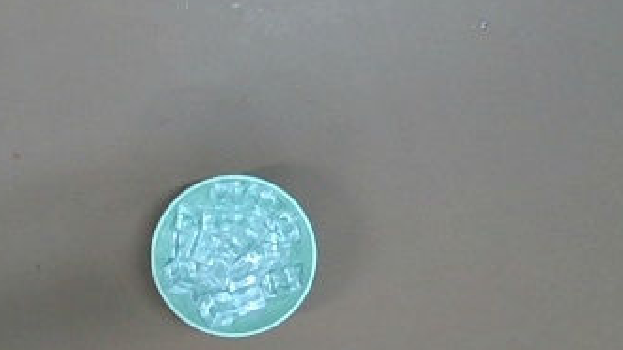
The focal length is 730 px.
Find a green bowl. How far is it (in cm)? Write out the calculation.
Location: (283, 307)
Edge pixels: (151, 255), (317, 255)
Size in pixels = 317 - 151 = 166 px
Physical size ~ 13.5 cm
Depth = focal length * physical size / size in pixels = 730 * 13.5 / 166 = 59.4 cm
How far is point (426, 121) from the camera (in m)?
0.633
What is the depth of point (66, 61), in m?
0.624
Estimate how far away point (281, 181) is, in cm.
63.5
